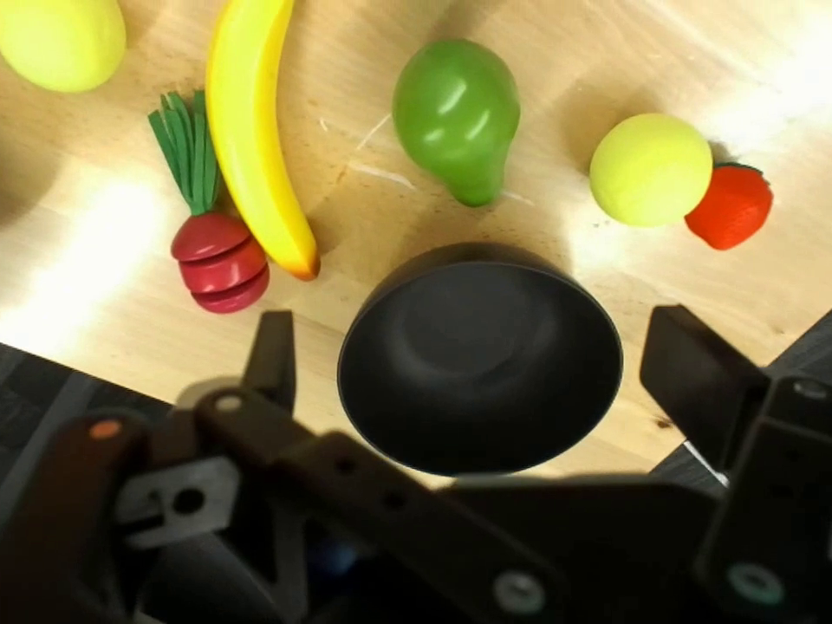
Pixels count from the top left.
Which should a helper touch first if told to work through the objects from right to left in this photo, the green pear at pixel (458, 113) or the yellow ball at pixel (650, 170)?
the yellow ball

Which would survive longer if the image were gradually cropped from the right: the banana at pixel (245, 139) or the green pear at pixel (458, 113)?
the banana

Suppose the yellow ball at pixel (650, 170) gets packed so it sits right over the sliced radish at pixel (221, 266). In the photo, does the yellow ball at pixel (650, 170) move left or right?
left

